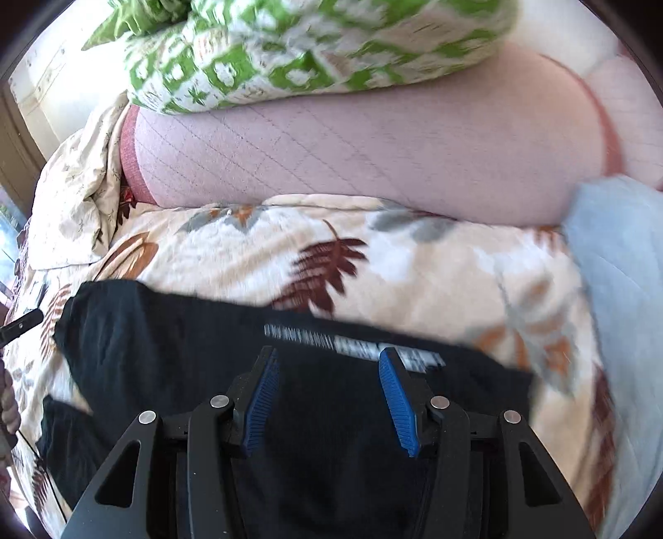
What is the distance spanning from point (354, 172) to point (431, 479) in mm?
253

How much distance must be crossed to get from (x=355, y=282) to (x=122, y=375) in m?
0.23

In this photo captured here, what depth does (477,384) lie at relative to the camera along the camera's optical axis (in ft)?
0.49

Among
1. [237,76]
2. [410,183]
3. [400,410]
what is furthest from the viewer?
[410,183]

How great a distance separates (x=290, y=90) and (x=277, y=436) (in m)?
0.26

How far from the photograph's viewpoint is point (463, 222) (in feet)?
0.82

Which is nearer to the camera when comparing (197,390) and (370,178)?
(197,390)

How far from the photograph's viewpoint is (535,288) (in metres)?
0.19

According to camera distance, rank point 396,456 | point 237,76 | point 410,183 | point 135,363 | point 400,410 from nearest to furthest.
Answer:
1. point 400,410
2. point 396,456
3. point 237,76
4. point 135,363
5. point 410,183

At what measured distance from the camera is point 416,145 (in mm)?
204

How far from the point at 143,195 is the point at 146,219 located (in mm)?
40

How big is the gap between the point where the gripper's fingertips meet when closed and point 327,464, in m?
0.07

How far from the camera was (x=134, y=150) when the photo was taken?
256mm

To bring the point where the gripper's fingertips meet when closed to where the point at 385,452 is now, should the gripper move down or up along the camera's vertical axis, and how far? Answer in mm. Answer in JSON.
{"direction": "down", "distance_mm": 68}

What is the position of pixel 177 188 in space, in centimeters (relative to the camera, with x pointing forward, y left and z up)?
(28.7, 20.6, 13.3)

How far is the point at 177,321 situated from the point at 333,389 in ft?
0.49

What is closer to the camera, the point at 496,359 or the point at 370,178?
the point at 496,359

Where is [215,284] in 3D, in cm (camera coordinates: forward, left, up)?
(23.5, 11.1, 0.1)

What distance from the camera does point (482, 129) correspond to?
0.570ft

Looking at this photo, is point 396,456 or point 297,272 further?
point 297,272

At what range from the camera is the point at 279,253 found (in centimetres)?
24.7

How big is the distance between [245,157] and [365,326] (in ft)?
0.71

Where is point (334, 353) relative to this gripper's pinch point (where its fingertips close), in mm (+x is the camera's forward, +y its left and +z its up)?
(46, -3, -11)

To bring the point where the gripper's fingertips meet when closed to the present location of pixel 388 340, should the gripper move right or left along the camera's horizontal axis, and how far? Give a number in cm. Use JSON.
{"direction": "right", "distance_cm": 4.4}

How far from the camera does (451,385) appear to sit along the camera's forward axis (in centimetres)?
15.3

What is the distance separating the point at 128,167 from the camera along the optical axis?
10.91 inches

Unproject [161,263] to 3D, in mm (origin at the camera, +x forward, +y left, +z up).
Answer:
(264, 204, 27)
